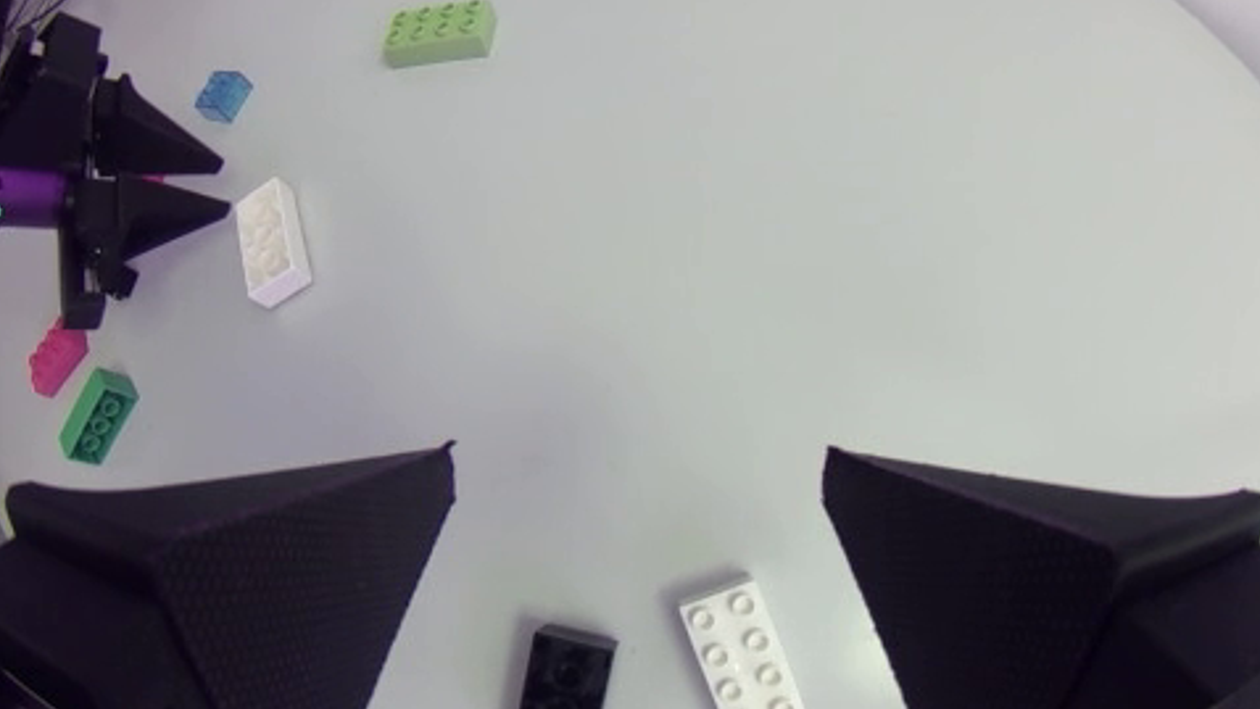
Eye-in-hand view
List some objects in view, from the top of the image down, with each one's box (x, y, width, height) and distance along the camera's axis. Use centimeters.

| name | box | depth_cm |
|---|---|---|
| light green toy brick | [385, 0, 111, 69] | 29.9 |
| blue toy brick | [195, 71, 58, 53] | 31.0 |
| white toy brick | [235, 179, 79, 129] | 26.1 |

